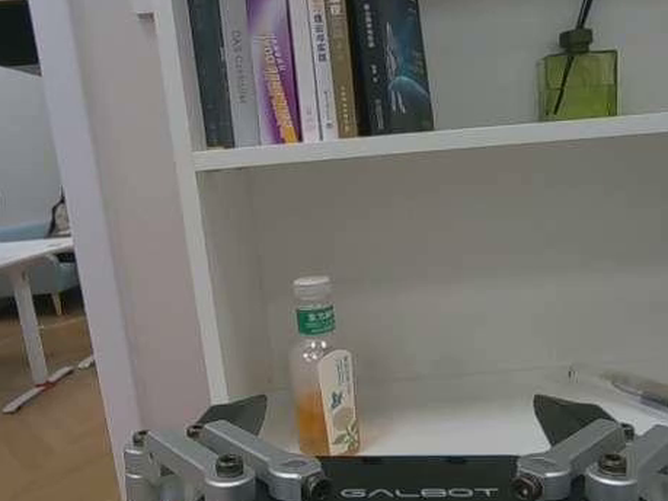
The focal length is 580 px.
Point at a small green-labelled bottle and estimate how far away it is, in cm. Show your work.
Pixel: (584, 91)
Endpoints: (539, 74), (617, 74)
Size in the image = 617 - 539 = 78 px
Actual size ≈ 9.8 cm
Depth = focal length · actual size / size in the image = 580 · 9.8 / 78 = 72.9 cm
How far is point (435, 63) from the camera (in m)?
0.76
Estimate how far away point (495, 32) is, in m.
0.75
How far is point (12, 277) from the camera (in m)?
2.87
